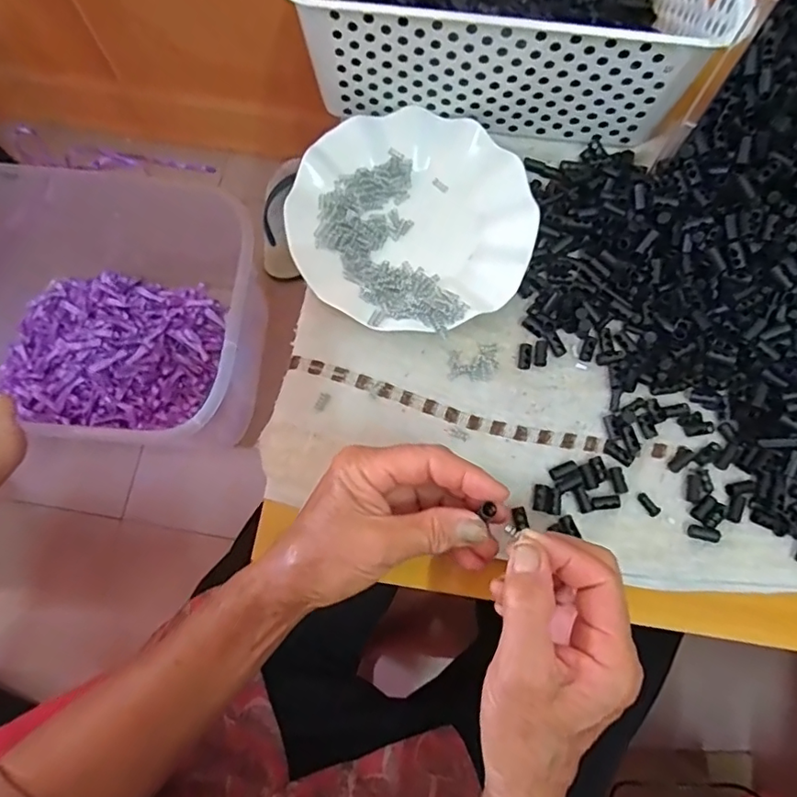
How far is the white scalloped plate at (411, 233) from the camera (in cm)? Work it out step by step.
Edge pixels: (283, 219), (539, 219)
Real size ~ 19.7 cm
Apparent size = 539 - 283 = 256 px
Focal length ~ 540 px
Distance = focal length * real size / apparent size = 540 * 19.7 / 256 = 41.6 cm
